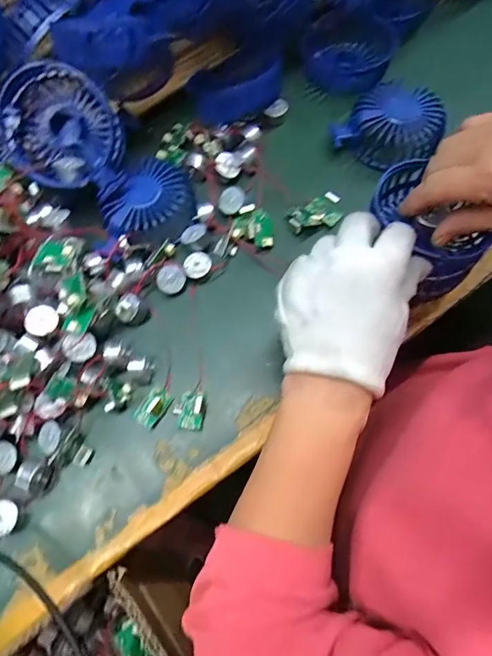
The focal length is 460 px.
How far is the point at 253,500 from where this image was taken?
10.63 inches

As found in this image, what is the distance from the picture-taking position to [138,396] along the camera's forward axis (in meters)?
0.368

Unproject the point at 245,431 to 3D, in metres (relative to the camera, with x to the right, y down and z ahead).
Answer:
(0.000, 0.080, 0.351)

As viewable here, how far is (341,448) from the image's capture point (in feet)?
0.864

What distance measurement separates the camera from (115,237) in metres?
0.393

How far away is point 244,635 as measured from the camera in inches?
9.87

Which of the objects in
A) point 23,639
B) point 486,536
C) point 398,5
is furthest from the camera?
point 398,5

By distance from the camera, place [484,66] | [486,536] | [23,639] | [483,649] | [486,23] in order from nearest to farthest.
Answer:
[483,649], [486,536], [23,639], [486,23], [484,66]

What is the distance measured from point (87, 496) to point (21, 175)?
0.260m

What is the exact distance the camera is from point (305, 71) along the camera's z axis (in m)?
0.484

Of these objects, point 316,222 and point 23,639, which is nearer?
point 23,639

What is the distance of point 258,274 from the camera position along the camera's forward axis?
39.8 cm

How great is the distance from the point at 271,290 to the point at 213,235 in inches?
2.82

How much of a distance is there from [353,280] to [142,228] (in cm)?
20.8

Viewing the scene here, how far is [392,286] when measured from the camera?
0.255 m

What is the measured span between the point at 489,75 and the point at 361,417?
59.8 cm

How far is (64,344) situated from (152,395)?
0.076 metres

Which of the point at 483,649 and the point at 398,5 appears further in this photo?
the point at 398,5

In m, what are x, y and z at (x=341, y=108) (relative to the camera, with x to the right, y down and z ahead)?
(0.096, -0.221, 0.456)

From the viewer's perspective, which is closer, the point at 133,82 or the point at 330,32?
the point at 133,82

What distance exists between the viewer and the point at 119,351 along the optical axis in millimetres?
356

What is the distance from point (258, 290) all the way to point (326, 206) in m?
0.098

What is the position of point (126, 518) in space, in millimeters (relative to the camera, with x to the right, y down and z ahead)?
(-87, 139, 332)
